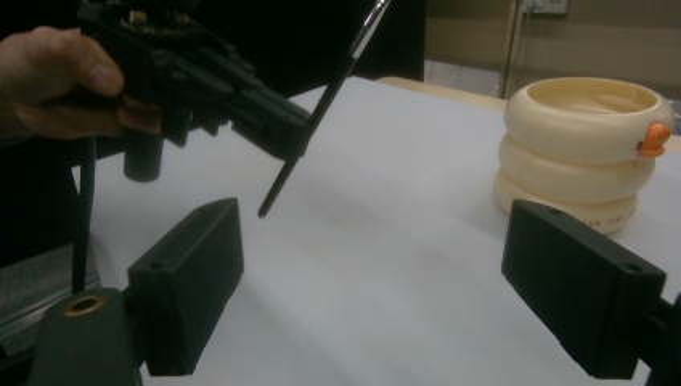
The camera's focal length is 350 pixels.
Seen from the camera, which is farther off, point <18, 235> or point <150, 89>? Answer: Point <18, 235> is more distant.
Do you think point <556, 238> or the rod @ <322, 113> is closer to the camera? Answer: Point <556, 238> sits closer.
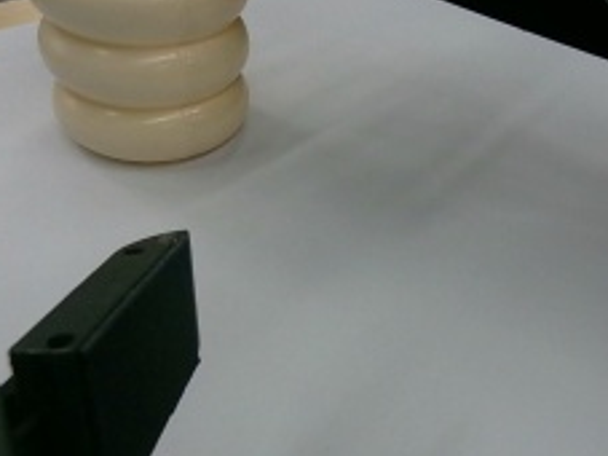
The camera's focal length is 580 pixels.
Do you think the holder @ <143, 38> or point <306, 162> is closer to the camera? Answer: The holder @ <143, 38> sits closer.
